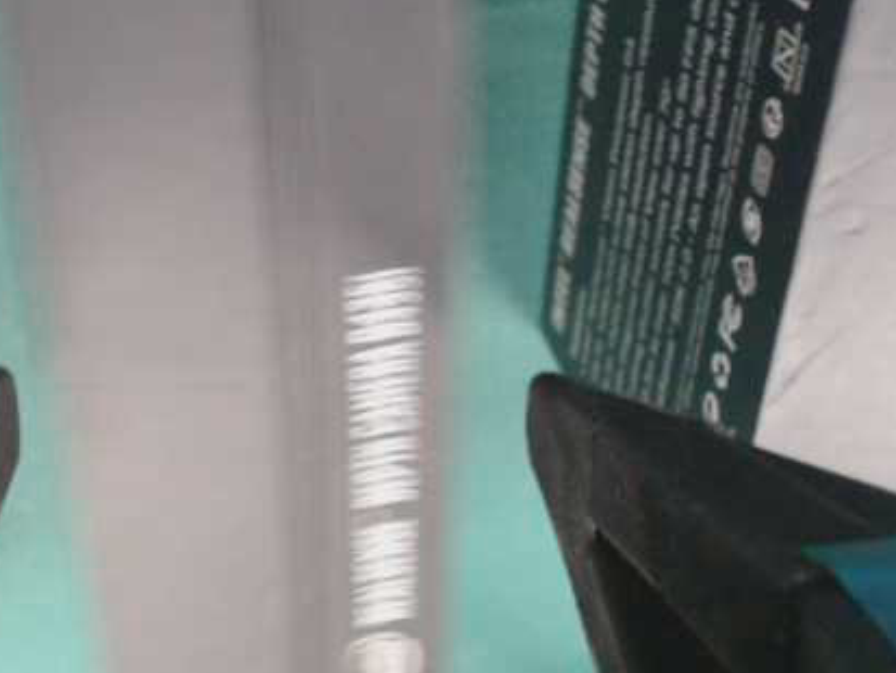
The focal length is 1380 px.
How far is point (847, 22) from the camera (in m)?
0.16
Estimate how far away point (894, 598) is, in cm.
9.2
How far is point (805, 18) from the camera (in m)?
0.17
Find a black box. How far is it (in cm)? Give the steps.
Location: (237, 274)
Opposite edges: (36, 292), (448, 285)
Size in the image = sqrt((448 - 36)^2 + (292 - 285)^2) = 412 px
Actual size: about 5.0 cm
Distance = focal length * actual size / size in the image = 1380 * 5.0 / 412 = 16.7 cm
